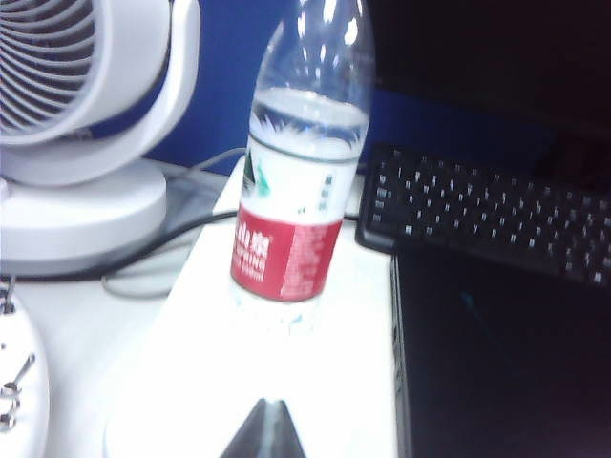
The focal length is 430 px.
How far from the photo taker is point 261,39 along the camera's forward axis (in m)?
0.521

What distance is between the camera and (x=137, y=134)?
1.245 feet

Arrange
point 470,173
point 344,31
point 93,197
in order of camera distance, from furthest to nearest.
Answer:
point 470,173, point 93,197, point 344,31

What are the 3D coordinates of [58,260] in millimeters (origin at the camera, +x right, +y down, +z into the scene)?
(-201, 23, 343)

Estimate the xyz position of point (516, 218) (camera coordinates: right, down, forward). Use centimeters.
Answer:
(21.1, -1.3, 45.3)

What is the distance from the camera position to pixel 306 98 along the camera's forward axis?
0.212m

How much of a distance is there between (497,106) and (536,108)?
3.7 cm

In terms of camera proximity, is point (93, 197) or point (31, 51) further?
point (93, 197)

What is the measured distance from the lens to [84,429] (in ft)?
0.825

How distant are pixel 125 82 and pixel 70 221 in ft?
0.377

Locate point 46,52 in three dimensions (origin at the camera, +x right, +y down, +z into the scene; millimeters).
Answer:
(-180, -120, 293)

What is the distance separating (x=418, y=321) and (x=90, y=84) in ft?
0.889

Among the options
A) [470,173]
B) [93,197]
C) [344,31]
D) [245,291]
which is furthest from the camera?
[470,173]

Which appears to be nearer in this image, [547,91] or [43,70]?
[43,70]

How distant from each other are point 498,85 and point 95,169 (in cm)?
37.8

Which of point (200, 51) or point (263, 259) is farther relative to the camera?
point (200, 51)

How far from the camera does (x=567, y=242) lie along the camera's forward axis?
0.442 m

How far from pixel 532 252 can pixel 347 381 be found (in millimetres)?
261

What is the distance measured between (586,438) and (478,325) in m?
0.087

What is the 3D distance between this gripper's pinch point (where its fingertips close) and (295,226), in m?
0.149

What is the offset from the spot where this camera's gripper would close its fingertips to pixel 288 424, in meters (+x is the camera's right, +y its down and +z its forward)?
(0.004, 0.000, -0.010)

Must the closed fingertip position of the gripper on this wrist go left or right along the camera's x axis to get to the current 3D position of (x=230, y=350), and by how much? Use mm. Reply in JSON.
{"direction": "left", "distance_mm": 41}

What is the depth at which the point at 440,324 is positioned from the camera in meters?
0.291

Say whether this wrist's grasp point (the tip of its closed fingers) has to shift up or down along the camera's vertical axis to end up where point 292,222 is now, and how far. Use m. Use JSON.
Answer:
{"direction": "up", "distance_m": 0.042}

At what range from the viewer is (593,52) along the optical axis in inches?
15.76

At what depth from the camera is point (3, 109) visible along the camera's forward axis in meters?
0.318

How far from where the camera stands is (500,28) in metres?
0.394
